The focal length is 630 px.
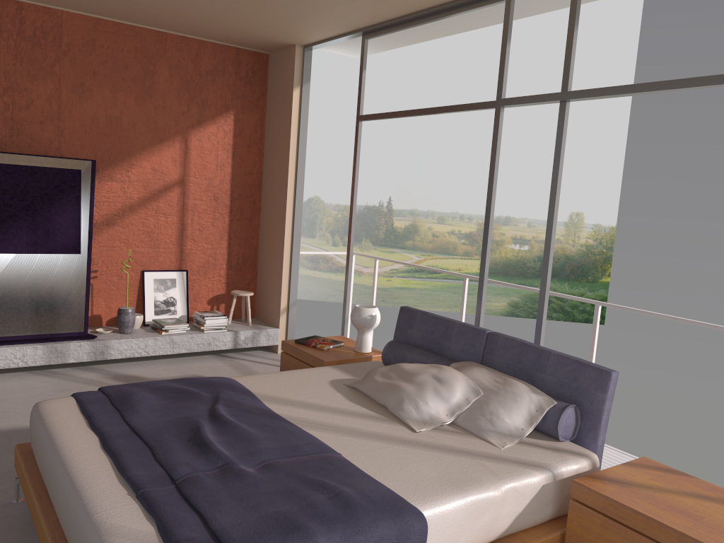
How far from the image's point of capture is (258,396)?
3.46 metres

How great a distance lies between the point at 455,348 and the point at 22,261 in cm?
369

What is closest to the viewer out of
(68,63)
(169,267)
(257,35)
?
(68,63)

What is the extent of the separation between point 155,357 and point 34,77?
9.03 feet

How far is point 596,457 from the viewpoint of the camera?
118 inches

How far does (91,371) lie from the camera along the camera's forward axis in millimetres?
5544

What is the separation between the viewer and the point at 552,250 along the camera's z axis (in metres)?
3.94

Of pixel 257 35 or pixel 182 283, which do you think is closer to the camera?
pixel 257 35

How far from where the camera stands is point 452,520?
243 cm

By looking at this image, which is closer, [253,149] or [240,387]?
[240,387]

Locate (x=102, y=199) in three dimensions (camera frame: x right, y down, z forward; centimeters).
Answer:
(-245, -69, 594)

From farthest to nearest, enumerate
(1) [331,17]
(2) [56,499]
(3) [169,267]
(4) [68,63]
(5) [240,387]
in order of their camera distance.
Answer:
(3) [169,267] > (4) [68,63] > (1) [331,17] > (5) [240,387] > (2) [56,499]

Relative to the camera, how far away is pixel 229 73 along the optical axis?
21.3 ft

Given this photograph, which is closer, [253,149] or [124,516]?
[124,516]

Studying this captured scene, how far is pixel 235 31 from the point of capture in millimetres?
5904

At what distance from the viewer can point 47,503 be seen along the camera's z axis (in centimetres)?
268

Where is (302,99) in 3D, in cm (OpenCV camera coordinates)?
(-60, -174, 633)

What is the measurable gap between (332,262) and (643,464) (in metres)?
20.8

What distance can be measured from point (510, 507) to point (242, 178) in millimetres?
4932

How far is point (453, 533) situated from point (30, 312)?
4293 mm

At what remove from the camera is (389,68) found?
22.6 meters

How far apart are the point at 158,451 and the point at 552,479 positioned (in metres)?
1.71

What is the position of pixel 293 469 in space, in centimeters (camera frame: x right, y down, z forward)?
(-27, 80, 252)
